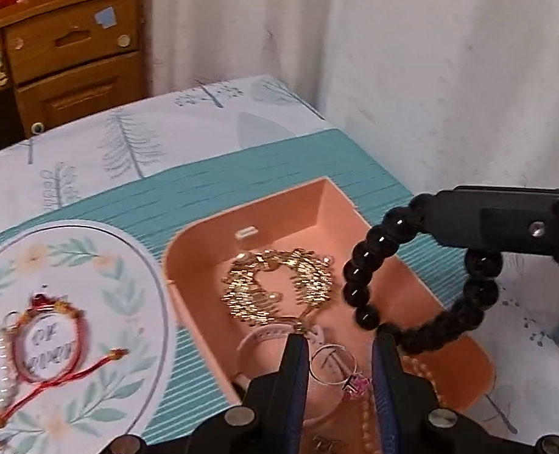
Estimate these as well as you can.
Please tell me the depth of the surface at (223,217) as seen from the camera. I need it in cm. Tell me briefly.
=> Depth: 23.3 centimeters.
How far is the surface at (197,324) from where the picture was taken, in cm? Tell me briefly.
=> Close to 22.0 centimeters.
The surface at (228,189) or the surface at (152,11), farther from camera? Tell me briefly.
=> The surface at (152,11) is more distant.
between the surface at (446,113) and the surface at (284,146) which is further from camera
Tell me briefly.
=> The surface at (284,146).
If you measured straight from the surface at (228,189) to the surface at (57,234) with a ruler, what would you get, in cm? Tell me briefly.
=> ~15.2 centimeters
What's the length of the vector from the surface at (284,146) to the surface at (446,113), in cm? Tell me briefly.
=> Straight line: 16.0 centimeters.
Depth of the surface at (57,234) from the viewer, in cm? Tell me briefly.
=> Depth: 27.0 centimeters.
